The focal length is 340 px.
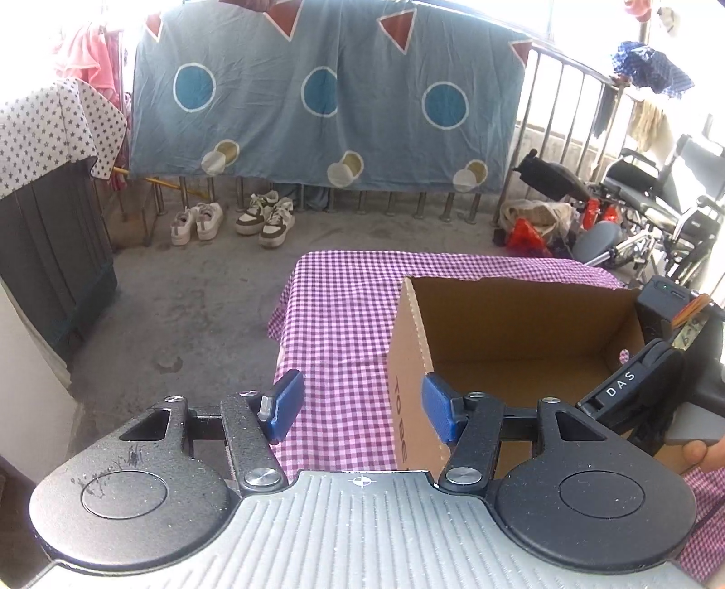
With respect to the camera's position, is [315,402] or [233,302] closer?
[315,402]

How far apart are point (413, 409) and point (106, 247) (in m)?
1.153

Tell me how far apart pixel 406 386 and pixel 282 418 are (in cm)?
15.4

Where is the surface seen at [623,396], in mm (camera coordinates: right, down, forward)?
(142, 54, 139)

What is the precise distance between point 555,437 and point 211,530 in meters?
0.077

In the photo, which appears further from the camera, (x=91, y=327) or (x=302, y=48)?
(x=302, y=48)

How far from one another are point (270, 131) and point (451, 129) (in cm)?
76.7

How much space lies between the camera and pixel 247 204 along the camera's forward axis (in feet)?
4.800

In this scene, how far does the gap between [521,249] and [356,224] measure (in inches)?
29.17

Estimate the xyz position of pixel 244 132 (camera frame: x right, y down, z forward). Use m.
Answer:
(-0.495, -0.689, 1.240)

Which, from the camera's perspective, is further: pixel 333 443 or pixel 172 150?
pixel 172 150

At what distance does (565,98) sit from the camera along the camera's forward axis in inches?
47.99

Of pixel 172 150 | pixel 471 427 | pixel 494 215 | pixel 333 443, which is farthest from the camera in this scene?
pixel 494 215

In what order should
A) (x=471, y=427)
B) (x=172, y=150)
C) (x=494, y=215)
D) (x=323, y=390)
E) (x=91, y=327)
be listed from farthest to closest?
(x=494, y=215)
(x=172, y=150)
(x=91, y=327)
(x=323, y=390)
(x=471, y=427)

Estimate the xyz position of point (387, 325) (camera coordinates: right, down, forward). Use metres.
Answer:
(0.028, 0.031, 0.381)

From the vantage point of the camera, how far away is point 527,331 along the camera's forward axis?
321mm

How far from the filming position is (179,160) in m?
1.261

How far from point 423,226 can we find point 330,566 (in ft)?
5.241

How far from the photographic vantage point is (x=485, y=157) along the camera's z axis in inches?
54.94

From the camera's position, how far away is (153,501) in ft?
0.150

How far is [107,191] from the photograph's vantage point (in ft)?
4.118

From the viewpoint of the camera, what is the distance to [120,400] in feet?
2.301

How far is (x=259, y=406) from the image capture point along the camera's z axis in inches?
3.79
